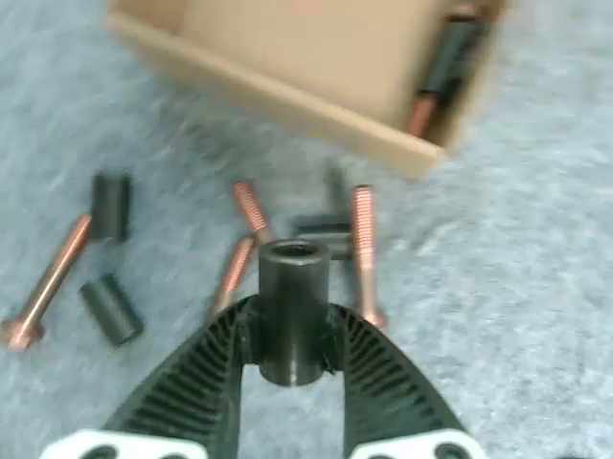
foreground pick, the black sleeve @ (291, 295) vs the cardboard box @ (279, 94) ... black sleeve
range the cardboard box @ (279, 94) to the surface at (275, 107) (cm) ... 1.9
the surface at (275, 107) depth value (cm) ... 19.2
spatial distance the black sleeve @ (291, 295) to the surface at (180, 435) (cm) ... 3.8
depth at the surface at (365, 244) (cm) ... 19.7
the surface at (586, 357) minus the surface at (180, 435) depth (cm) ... 12.6
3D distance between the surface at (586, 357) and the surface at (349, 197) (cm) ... 13.5
